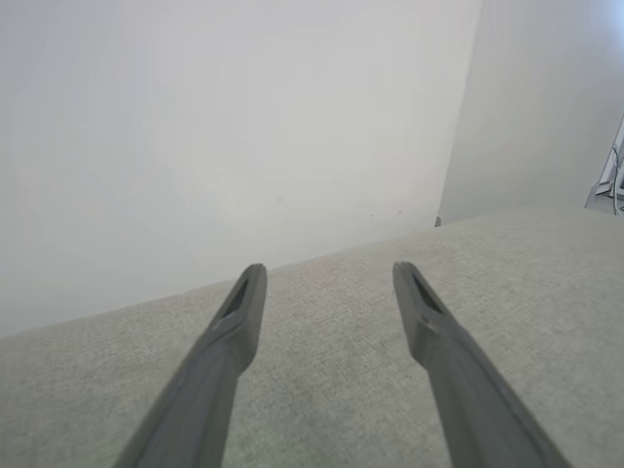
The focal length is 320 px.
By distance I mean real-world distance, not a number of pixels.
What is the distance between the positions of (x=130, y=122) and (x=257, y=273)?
29.0cm

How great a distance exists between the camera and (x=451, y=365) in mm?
67

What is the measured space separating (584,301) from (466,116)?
1.519 feet

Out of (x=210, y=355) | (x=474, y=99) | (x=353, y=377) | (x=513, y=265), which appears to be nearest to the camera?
(x=210, y=355)

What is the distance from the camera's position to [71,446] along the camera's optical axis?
12.2 centimetres

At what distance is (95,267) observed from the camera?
0.34m

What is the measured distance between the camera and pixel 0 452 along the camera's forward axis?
120 mm

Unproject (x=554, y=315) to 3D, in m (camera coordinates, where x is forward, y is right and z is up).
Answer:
(0.186, 0.148, -0.050)

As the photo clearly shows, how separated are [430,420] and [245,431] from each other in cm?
7.3

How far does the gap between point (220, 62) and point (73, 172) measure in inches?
6.93

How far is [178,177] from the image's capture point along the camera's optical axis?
0.35 metres

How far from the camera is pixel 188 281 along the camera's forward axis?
0.40m

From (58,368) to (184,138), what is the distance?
0.25 metres

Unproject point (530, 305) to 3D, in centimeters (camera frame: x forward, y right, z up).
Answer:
(19.5, 13.8, -4.6)

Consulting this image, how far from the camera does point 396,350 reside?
162mm

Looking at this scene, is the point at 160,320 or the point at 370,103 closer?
the point at 160,320

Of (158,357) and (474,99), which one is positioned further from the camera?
(474,99)

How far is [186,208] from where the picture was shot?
0.37m

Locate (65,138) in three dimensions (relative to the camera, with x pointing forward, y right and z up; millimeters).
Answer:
(290, -219, 86)

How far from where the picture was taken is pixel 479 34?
1.631ft

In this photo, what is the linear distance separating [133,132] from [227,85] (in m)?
0.11

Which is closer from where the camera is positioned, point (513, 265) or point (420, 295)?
point (420, 295)

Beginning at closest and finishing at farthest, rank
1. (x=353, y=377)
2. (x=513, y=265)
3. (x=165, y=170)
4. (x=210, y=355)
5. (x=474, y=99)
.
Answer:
(x=210, y=355)
(x=353, y=377)
(x=513, y=265)
(x=165, y=170)
(x=474, y=99)
